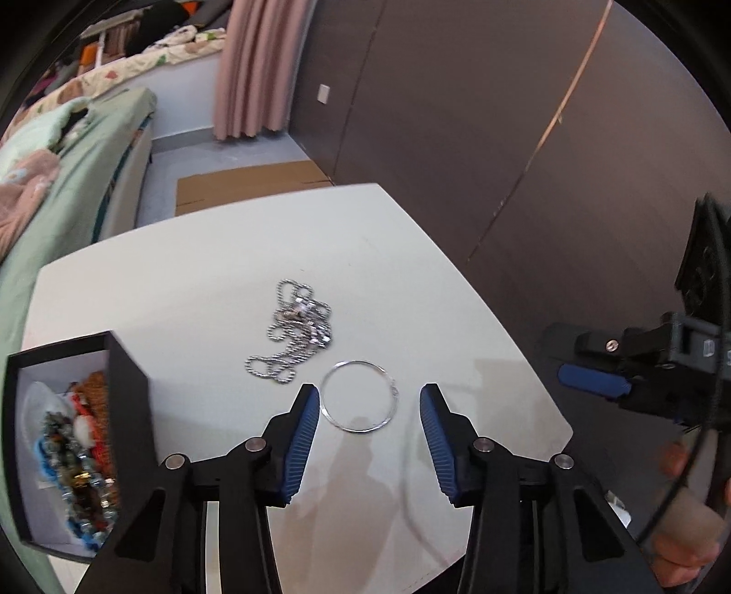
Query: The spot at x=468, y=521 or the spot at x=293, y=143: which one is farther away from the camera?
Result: The spot at x=293, y=143.
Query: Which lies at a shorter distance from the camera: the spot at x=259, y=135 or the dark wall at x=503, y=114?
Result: The dark wall at x=503, y=114.
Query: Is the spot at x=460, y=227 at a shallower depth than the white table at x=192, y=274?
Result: No.
